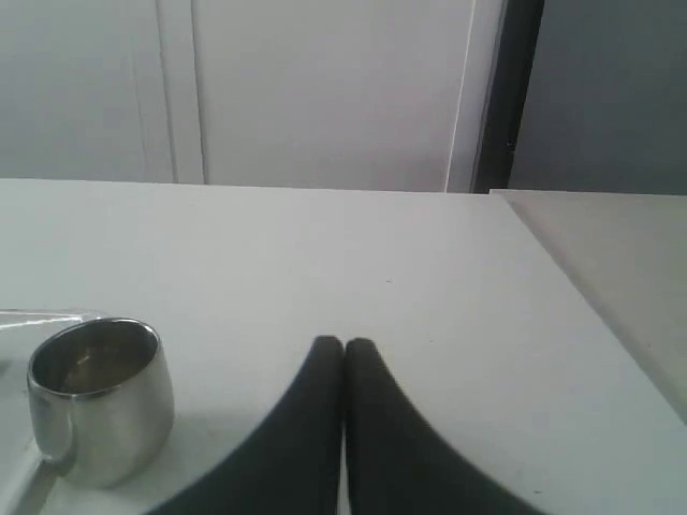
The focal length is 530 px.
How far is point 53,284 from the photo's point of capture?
1.675 feet

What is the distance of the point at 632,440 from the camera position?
37.5cm

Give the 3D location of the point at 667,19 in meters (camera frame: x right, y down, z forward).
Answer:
(0.479, -0.316, 0.786)

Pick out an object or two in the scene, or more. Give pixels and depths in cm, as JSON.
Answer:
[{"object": "cup", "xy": [102, 398], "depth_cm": 28.5}]

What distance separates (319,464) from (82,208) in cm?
68.6

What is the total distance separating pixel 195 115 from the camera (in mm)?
878

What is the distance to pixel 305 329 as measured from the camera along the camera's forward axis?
1.538 feet

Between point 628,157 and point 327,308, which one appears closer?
point 327,308

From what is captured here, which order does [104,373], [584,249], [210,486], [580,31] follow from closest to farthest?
[210,486] < [104,373] < [584,249] < [580,31]

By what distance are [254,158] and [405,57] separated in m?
0.30

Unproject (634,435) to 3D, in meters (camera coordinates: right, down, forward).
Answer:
(0.208, 0.143, 0.379)

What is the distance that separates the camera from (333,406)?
8.9 cm

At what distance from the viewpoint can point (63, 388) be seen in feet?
1.01

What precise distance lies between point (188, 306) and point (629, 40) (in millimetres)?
750

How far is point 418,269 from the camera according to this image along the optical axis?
0.57 m

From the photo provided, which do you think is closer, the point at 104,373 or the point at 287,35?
the point at 104,373

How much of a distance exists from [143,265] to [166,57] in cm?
43.0

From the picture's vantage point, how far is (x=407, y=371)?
43.1 centimetres
